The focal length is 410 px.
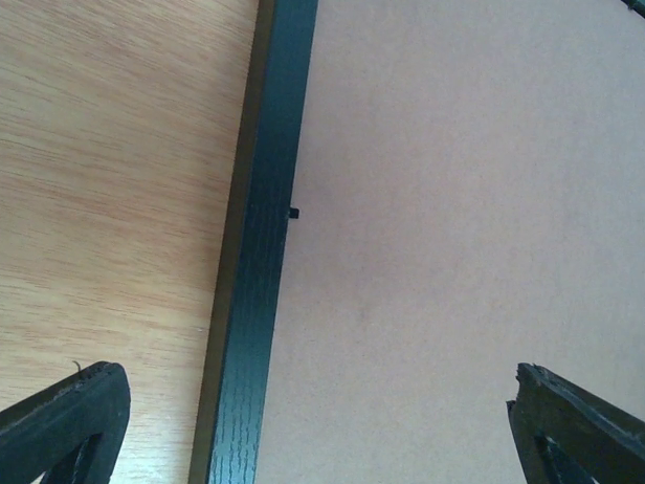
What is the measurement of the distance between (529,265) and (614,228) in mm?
106

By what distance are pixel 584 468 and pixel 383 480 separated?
160 millimetres

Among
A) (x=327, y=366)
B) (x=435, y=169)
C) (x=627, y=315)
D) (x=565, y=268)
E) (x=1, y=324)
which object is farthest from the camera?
(x=627, y=315)

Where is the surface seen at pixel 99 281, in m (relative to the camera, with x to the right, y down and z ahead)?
(-0.082, 0.014, 0.148)

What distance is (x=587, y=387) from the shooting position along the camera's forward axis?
29.3 centimetres

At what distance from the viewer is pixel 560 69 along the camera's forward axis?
11.32 inches

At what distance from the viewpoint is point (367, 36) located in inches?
8.21

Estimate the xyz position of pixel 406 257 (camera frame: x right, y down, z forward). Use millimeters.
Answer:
(44, 8, 217)

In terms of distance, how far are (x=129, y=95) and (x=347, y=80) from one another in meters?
0.101

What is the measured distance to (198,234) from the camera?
0.544ft

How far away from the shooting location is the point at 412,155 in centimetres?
22.1

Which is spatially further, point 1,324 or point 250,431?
point 250,431

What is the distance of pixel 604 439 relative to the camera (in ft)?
0.213

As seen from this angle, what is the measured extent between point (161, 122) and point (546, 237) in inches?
9.69

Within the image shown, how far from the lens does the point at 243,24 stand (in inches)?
6.96

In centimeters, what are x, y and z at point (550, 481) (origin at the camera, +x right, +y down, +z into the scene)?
(4.4, 4.7, 8.0)

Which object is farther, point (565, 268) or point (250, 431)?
point (565, 268)

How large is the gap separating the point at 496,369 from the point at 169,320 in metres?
0.194

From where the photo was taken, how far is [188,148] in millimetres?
165

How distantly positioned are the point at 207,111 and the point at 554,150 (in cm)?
23.6

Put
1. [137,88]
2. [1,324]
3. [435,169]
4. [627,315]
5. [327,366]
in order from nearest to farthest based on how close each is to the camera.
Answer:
[1,324] < [137,88] < [327,366] < [435,169] < [627,315]

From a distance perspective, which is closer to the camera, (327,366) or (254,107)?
(254,107)

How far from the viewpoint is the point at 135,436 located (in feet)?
0.500
